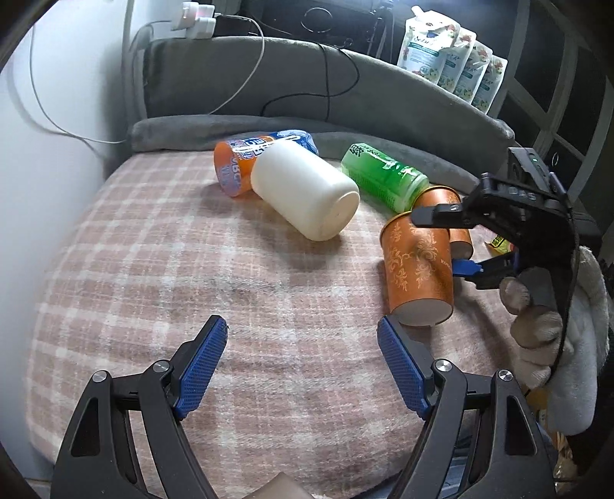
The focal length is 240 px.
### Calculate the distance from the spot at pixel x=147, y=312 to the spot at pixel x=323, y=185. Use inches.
About 6.8 in apart.

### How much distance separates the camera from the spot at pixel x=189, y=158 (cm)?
Around 30.6 cm.

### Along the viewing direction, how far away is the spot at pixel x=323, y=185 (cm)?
Around 19.0 cm.

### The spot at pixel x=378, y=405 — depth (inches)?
That's 5.3 in.

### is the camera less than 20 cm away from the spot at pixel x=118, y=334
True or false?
true

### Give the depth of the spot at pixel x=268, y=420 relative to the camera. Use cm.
Around 11.9 cm.

